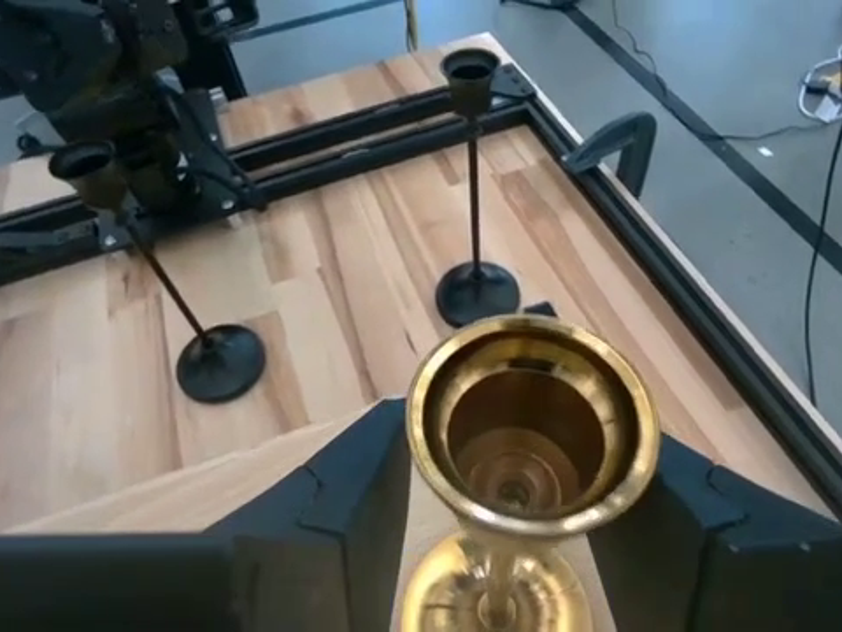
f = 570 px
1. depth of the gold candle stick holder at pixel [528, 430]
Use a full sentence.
The distance from the camera to the gold candle stick holder at pixel [528, 430] is 9.0 centimetres.
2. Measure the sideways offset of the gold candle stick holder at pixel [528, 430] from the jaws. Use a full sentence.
Compared with the fingertips, the gold candle stick holder at pixel [528, 430] sits off to the side by 0.3 centimetres to the right.
